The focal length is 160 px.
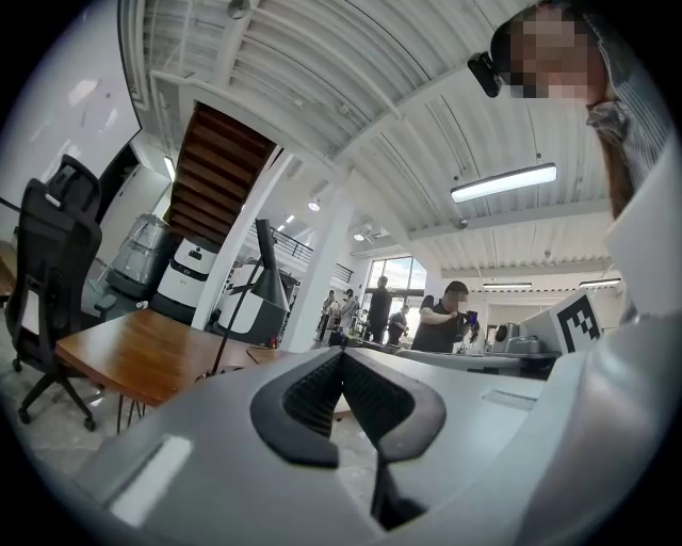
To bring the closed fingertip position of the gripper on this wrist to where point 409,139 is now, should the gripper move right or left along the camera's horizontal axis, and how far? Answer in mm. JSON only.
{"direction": "right", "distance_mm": 731}

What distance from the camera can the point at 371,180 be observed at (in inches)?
80.63

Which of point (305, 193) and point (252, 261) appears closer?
point (252, 261)

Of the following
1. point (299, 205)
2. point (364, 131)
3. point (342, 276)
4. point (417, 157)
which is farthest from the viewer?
point (299, 205)

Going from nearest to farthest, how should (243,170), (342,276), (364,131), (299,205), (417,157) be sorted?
1. (364,131)
2. (417,157)
3. (243,170)
4. (342,276)
5. (299,205)

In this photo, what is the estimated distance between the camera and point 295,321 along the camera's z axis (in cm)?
142.1

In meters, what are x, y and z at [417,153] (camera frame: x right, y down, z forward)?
(0.865, -1.319, 1.449)

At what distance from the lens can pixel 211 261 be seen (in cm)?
166.4

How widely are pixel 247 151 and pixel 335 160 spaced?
47.82 inches

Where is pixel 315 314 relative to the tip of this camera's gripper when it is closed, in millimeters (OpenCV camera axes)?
(-232, 356, 1387)

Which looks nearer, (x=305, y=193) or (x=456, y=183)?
(x=456, y=183)

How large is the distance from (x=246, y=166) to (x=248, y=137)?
435 mm

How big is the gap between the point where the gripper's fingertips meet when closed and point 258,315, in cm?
173.4

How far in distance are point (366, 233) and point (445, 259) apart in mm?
2971

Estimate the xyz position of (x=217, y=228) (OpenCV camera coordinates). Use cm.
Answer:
(-212.1, -74.5, 237.2)

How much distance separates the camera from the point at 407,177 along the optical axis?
70.92 inches

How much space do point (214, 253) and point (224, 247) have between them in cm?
69.4

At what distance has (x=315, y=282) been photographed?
59.92 inches

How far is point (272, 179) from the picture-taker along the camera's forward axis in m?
1.50

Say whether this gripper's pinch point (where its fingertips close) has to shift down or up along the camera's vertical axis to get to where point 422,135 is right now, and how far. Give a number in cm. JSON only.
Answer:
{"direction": "up", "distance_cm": 142.8}

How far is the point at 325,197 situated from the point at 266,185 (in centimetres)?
507.8

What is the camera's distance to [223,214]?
2244 mm

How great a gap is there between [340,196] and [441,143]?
126.6cm

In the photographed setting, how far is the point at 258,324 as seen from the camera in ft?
5.08

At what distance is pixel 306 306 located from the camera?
4.749 ft

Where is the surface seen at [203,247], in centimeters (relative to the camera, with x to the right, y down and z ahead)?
(-166.4, -28.6, 160.8)

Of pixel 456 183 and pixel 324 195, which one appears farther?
pixel 324 195
